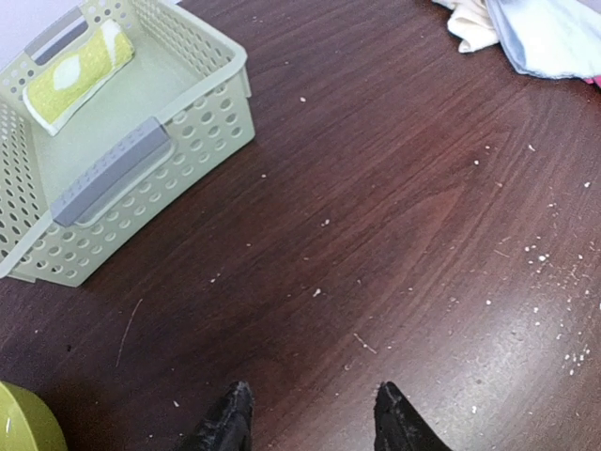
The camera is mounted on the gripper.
(1) After going 0.09 m forward, am I still short of the lime-green towel located at x=53, y=98?
A: No
B: Yes
Solution: B
(2) Left of the end effector or right of it, where's the cream-white towel located at x=470, y=23?
A: left
B: right
Solution: B
(3) Need the left-right offset of the lime-green towel located at x=53, y=98 wrt the fingertips.
A: left 0.269 m
B: right 0.269 m
Solution: A
(4) Guess how far the cream-white towel located at x=470, y=23 is from the lens.
A: 0.182 m
B: 0.264 m
Solution: B
(5) wrist camera vertical offset from the gripper's centerline to the cream-white towel located at x=470, y=23
A: down 0.192 m
B: up 0.192 m
Solution: B
(6) Looking at the wrist camera feed, what's the up/down separation between the lime-green towel located at x=53, y=98 and the gripper's pointing line?
A: up 0.120 m
B: down 0.120 m
Solution: A
